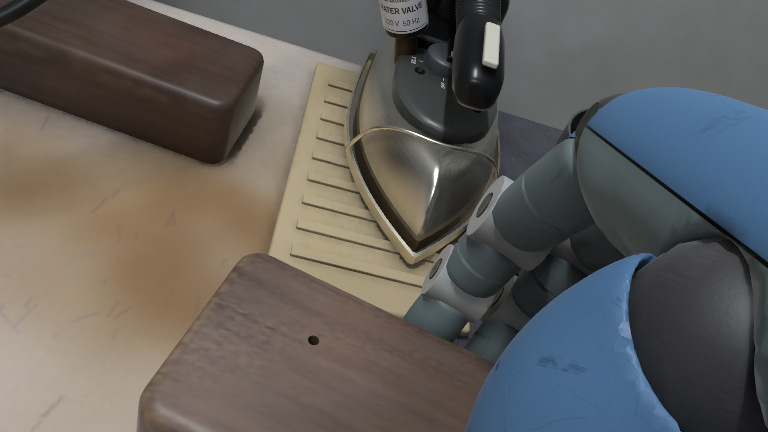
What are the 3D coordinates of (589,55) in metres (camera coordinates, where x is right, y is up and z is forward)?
(0.196, 0.153, 0.656)

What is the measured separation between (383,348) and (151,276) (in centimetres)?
16.2

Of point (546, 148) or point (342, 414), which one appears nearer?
point (342, 414)

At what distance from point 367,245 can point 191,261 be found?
10.5cm

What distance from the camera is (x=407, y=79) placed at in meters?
0.452

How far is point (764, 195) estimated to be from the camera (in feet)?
0.357

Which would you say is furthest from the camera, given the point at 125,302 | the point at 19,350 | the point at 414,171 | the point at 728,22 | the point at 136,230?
the point at 728,22

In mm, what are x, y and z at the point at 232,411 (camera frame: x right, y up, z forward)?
(-52, -67, 235)

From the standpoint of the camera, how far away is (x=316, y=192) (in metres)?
0.443

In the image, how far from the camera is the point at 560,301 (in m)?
0.127

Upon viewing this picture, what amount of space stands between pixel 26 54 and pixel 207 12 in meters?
0.274

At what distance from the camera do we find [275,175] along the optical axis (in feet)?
1.493

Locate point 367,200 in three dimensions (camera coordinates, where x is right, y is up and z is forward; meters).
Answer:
(-0.011, 0.010, 0.440)

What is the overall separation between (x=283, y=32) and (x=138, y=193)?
12.31 inches

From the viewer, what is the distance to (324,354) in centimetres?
26.1

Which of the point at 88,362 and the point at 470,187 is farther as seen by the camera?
the point at 470,187

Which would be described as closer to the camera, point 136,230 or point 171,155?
point 136,230

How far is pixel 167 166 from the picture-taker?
43.2cm

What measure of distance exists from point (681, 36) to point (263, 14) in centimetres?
39.2

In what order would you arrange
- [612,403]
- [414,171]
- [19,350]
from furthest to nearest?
[414,171] → [19,350] → [612,403]

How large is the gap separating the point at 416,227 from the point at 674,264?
0.305m

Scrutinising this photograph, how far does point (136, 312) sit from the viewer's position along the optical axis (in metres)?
0.354

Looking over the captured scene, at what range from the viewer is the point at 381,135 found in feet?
1.463
